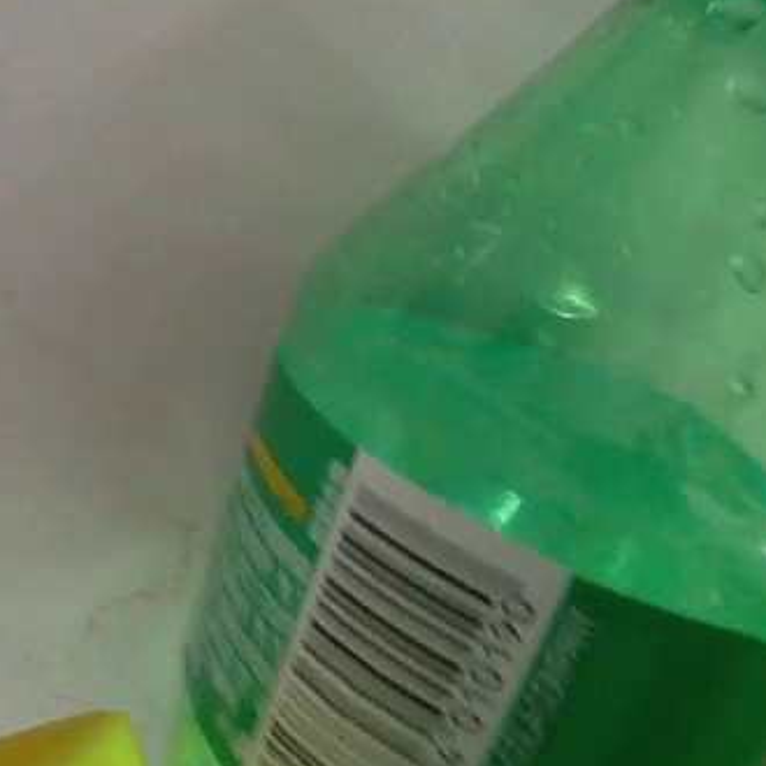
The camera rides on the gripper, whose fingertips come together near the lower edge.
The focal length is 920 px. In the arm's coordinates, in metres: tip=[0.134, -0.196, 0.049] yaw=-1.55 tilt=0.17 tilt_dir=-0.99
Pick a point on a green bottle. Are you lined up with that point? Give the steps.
Green bottle: pixel (604, 444)
Going straight down, the gripper lands at: (443, 588)
Offset right in the image ≈ 0.007 m
Offset up in the image ≈ 0.041 m
Image right, in the arm's axes = (cos(yaw), sin(yaw)) = (cos(-1.55), sin(-1.55)) = (0.021, -1.000)
Image up, in the arm's axes = (-sin(yaw), cos(yaw)) = (1.000, 0.021)
Move = offset right × image right + offset up × image up = 0.007 × (0.021, -1.000) + 0.041 × (1.000, 0.021) = (0.041, -0.006) m
Target = tip + move = (0.134, -0.196) + (0.041, -0.006) = (0.175, -0.202) m
Distance to move = √(0.041² + (-0.006)²) = 0.041 m
Lined up (within 0.02 m)? 0.041 ≥ 0.02, so no
